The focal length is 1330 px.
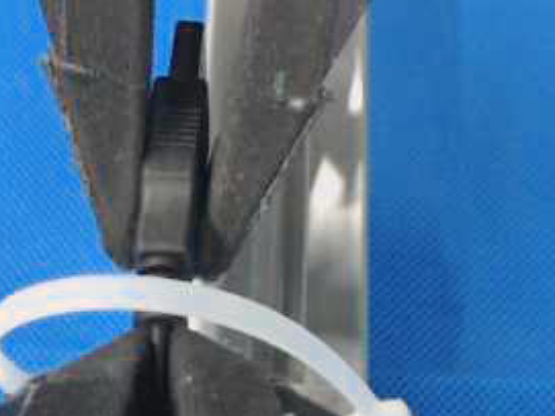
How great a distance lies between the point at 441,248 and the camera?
26.2 cm

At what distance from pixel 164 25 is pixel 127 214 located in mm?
135

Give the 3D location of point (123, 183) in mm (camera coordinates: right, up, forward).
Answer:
(-18, 3, 153)

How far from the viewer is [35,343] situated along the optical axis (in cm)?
24.4

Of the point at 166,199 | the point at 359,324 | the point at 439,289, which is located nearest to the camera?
the point at 166,199

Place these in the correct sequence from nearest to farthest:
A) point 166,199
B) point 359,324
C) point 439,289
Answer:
point 166,199
point 359,324
point 439,289

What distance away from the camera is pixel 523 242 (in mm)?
264

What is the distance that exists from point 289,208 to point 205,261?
0.068 m

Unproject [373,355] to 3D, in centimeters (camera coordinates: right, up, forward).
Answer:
(1.8, -2.8, 24.9)

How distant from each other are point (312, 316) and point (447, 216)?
0.054 meters

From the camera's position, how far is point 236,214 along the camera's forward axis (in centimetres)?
15.6

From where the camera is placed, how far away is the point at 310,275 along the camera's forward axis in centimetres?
22.7

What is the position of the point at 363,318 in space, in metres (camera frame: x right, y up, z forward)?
(0.014, -0.018, 0.223)

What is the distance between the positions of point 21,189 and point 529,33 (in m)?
0.112

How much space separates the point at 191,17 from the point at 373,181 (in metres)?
0.054

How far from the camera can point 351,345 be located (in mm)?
219

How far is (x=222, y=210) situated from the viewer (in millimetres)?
157

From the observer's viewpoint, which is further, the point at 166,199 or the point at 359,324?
the point at 359,324

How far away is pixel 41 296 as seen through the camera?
16.5 centimetres

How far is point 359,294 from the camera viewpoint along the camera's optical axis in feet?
0.739
